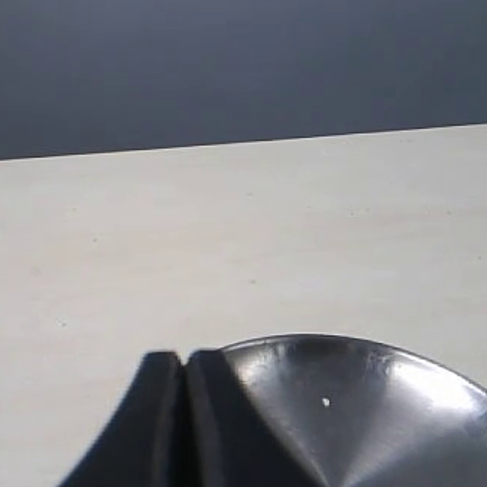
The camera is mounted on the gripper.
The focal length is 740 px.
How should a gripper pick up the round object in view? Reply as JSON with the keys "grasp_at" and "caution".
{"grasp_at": "the rim", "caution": "the surface looks smooth and may slip, so grip firmly and lift slowly"}
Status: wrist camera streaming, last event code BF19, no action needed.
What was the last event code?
The last event code was BF19.
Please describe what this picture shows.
A shiny, silvery round dish is partly visible at the lower right, on a pale surface with a few small dark specks. Dark gripper fingers reach in from the bottom edge. Beyond the far edge of the surface, the background is plain dark grey.
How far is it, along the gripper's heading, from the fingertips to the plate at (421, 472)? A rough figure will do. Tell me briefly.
Looks like 18 centimeters.
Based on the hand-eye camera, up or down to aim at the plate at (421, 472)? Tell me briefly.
Down in the wrist-cam view.
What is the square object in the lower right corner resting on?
It's round, not square; a pale surface.
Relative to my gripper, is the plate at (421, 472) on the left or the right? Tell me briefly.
Right.
